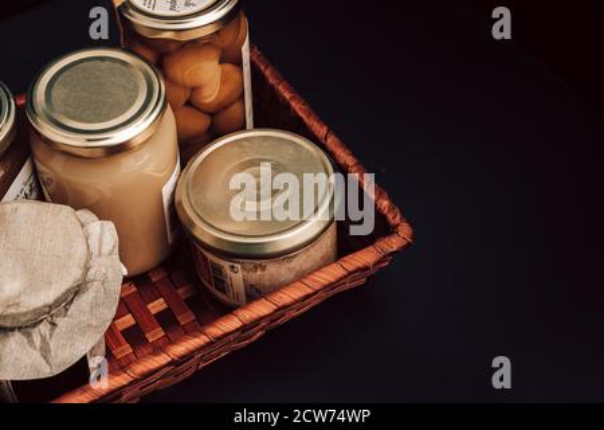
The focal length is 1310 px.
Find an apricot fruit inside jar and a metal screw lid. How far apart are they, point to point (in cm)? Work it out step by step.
Apricot fruit inside jar: pixel (195, 69), depth ~ 69.2 cm
Metal screw lid: pixel (220, 194), depth ~ 68.3 cm
Offset in the image plane ~ 6.7 cm
Depth offset = 69.2 - 68.3 = 0.9 cm
Straight-line distance = sqrt(offset in the image plane**2 + depth offset**2) = sqrt(6.7**2 + 0.9**2) = 6.8 cm
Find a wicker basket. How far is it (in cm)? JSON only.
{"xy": [207, 327], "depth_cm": 63.7}
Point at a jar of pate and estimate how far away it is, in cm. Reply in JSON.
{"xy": [110, 148], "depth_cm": 64.9}
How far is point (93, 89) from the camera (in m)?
0.67
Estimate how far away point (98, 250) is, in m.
0.63
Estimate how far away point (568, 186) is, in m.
0.76
